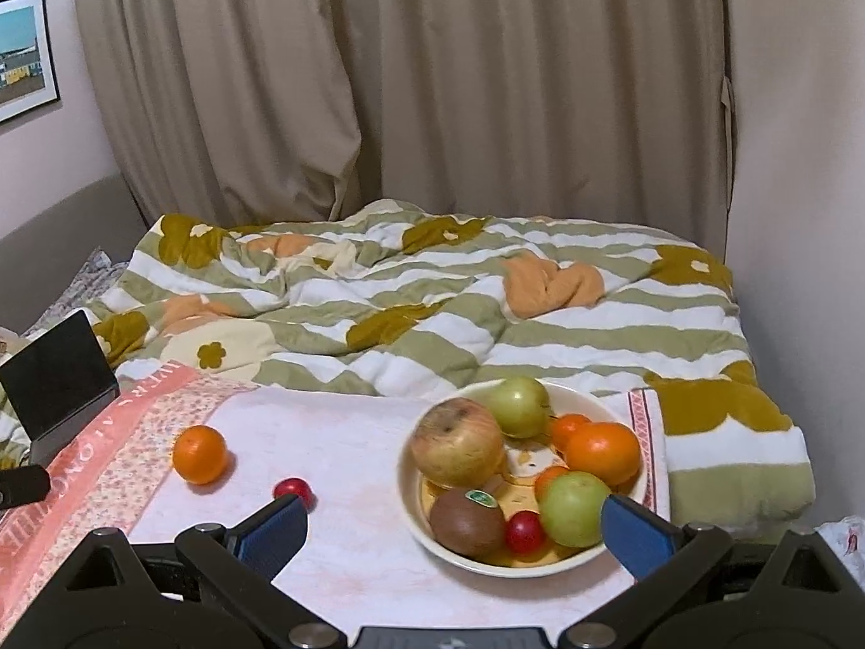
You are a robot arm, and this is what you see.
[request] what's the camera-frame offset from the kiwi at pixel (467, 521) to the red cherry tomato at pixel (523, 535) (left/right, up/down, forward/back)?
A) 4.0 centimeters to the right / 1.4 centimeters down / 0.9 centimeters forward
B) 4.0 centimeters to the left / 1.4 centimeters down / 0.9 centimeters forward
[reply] A) 4.0 centimeters to the right / 1.4 centimeters down / 0.9 centimeters forward
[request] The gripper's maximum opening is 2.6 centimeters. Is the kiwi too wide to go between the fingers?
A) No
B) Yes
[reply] B) Yes
